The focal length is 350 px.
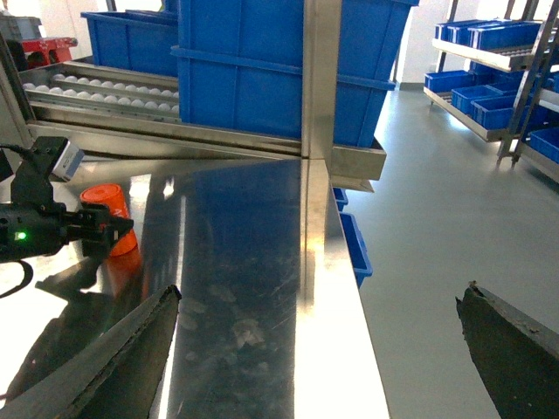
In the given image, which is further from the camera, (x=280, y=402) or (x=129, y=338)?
(x=280, y=402)

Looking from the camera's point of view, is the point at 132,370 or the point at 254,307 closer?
the point at 132,370

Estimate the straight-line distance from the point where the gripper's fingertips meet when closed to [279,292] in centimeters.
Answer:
30.1

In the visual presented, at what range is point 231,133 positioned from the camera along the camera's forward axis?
30.27 inches

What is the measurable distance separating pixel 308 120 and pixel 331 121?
4.6 cm

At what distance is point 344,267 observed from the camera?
43.5 centimetres

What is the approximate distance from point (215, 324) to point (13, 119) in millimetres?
672

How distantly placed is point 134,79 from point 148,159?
523 millimetres

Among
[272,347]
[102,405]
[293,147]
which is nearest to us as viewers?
[102,405]

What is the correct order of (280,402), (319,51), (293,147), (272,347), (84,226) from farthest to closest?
1. (293,147)
2. (319,51)
3. (84,226)
4. (272,347)
5. (280,402)

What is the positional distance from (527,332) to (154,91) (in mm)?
1186

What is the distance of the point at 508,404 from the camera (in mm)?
80

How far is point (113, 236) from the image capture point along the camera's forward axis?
40.1cm

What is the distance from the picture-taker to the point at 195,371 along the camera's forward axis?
1.008 feet

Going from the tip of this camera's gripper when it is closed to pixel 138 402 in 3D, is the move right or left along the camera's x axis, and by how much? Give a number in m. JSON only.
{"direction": "left", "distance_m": 0.044}

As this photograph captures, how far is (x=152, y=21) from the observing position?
115.1cm

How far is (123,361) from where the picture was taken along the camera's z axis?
7.6 centimetres

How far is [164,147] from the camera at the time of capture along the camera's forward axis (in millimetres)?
750

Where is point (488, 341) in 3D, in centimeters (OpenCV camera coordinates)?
(5.0, 3.1, 8.5)

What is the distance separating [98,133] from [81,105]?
244 millimetres

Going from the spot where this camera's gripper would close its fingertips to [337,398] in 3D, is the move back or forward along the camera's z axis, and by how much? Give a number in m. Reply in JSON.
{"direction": "forward", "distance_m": 0.184}

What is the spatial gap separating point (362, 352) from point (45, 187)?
0.371m

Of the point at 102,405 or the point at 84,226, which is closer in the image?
the point at 102,405

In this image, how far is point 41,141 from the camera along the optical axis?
401mm

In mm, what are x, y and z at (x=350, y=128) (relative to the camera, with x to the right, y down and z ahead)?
(147, -200, 796)

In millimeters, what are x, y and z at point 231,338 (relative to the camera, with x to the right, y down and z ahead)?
(-54, 120, 339)

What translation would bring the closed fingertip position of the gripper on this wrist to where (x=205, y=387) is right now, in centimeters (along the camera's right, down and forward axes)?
(-7.7, 12.3, 19.3)
